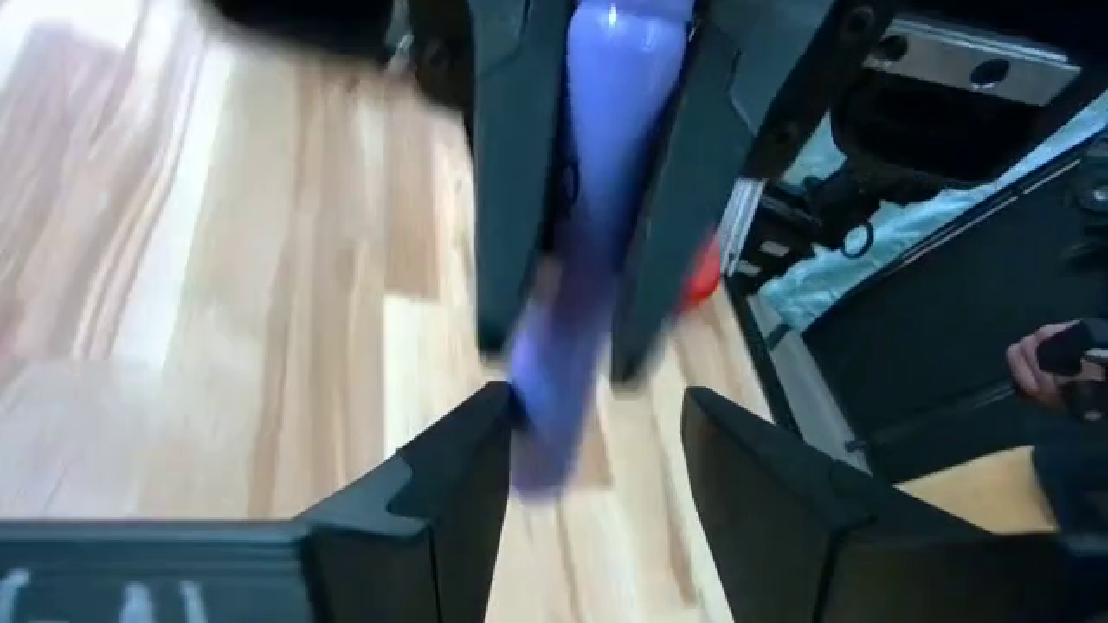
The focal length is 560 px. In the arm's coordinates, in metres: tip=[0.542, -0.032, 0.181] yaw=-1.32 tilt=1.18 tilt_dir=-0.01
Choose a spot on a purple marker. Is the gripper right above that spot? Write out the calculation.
Purple marker: pixel (625, 40)
Going straight down, the gripper lands at: (353, 618)
Gap right in the picture ≈ -0.036 m, ignoring height (the point only appears right of the landing spot because of the viewpoint)
Gap up in the picture ≈ 0.014 m
Picture right, in the arm's axes = (cos(yaw), sin(yaw)) = (cos(-1.32), sin(-1.32)) = (0.248, -0.969)
Picture up, in the arm's axes = (-sin(yaw), cos(yaw)) = (0.969, 0.248)
Move = gap right * picture right + gap up * picture up = -0.036 * (0.248, -0.969) + 0.014 * (0.969, 0.248) = (0.005, 0.038) m
New position = tip + move = (0.542, -0.032) + (0.005, 0.038) = (0.547, 0.006) m
Length of the move = sqrt(0.005^2 + 0.038^2) = 0.038 m
Lined up (within 0.02 m)? 0.038 >= 0.02, so no
